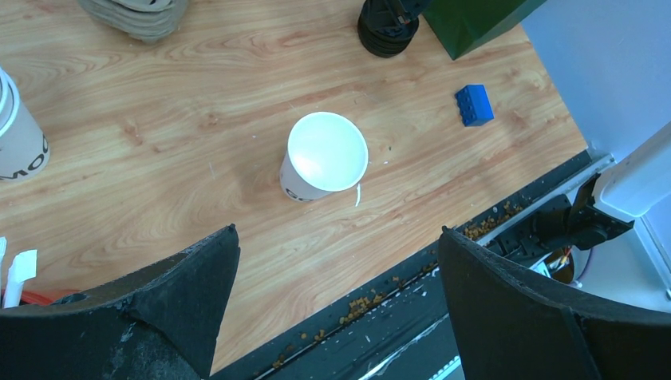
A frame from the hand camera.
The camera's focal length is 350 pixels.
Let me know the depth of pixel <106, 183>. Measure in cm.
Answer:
37.9 cm.
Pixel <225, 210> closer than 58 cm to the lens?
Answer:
Yes.
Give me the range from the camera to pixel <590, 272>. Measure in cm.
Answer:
69.5 cm.
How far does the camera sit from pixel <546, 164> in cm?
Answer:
65.0 cm.
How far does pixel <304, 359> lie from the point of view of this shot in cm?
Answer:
40.4 cm.
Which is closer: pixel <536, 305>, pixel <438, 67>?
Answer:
Pixel <536, 305>.
